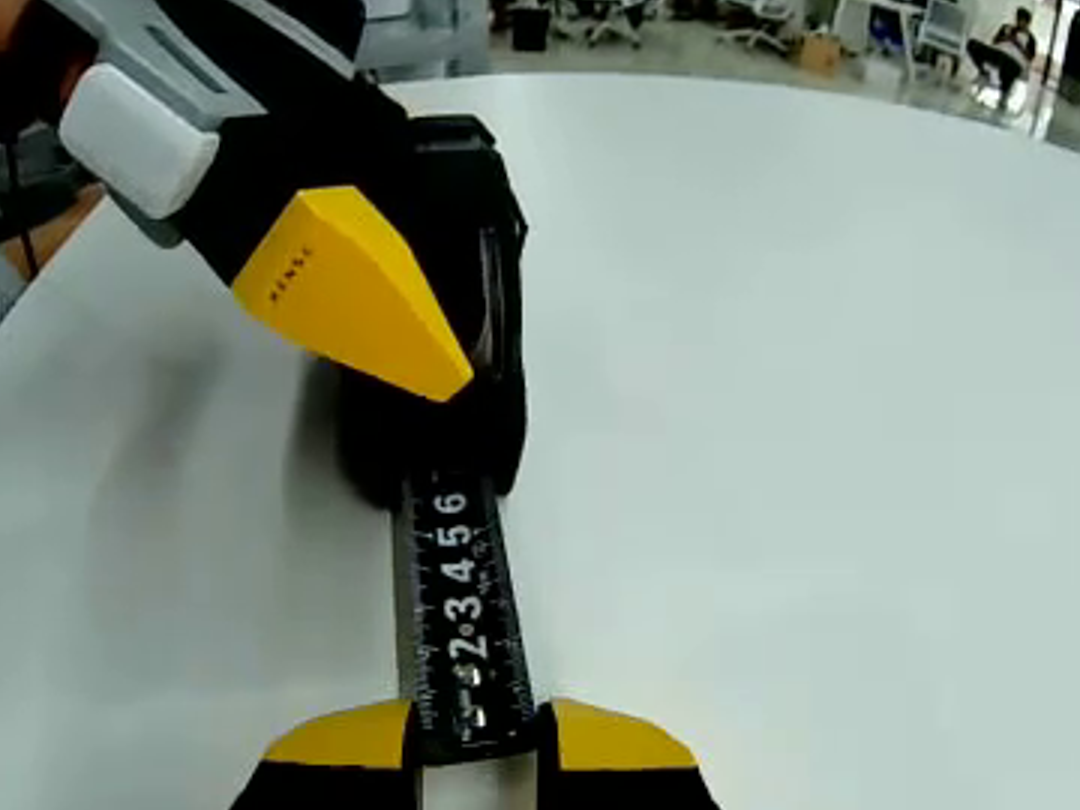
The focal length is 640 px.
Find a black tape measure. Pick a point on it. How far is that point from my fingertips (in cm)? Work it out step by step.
Where the fingertips would meet: at (502, 680), depth ~ 12.5 cm
Black tape measure: at (469, 658), depth ~ 11.7 cm
Forward = object depth - fingertip depth = 11.7 - 12.5 = -0.8 cm
Right of the fingertips ~ -0.7 cm
Down from the fingertips ~ -0.9 cm
Distance = sqrt(forward**2 + right**2 + down**2) = sqrt((-0.8)**2 + (-0.7)**2 + (-0.9)**2) = 1.4 cm
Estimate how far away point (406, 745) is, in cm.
8.8
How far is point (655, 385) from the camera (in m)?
0.206
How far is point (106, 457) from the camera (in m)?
0.189
